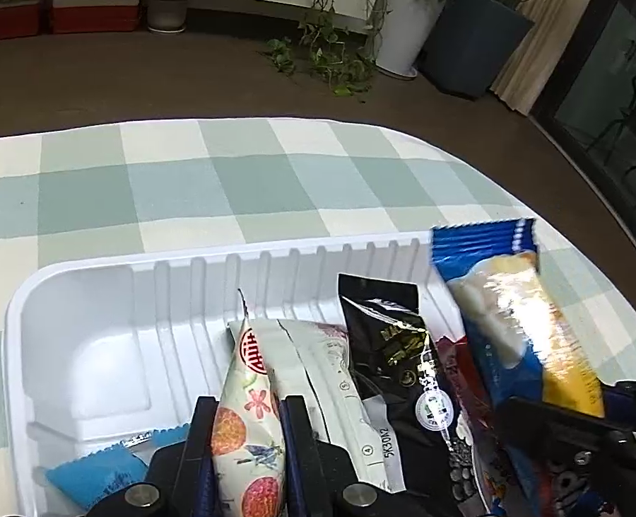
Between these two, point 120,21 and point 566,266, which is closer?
point 566,266

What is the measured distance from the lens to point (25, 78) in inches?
42.49

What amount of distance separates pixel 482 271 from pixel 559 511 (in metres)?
0.100

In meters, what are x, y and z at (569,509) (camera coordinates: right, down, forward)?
(0.099, 0.088, 0.124)

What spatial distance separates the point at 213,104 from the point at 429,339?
1.216 meters

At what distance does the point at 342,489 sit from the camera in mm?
75

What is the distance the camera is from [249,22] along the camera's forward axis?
1688mm

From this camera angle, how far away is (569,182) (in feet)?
6.196

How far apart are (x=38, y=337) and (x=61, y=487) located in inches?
2.63

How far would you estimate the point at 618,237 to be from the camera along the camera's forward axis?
1.784 metres

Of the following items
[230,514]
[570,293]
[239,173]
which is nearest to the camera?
[230,514]

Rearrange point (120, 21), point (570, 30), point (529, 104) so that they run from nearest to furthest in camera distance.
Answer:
point (120, 21) → point (570, 30) → point (529, 104)

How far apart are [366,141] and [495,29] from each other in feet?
5.666

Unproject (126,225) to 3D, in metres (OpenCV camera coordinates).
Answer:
(-0.104, -0.019, 0.224)

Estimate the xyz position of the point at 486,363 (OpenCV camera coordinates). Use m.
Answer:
(0.066, 0.039, 0.158)

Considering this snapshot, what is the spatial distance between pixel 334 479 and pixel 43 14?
1.860 meters

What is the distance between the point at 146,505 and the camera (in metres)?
0.065

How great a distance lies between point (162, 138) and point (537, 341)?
0.258 meters

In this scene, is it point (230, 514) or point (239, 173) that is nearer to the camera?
point (230, 514)

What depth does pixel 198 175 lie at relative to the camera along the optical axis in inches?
10.60

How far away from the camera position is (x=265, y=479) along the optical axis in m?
0.087

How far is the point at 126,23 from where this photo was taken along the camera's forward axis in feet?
4.597
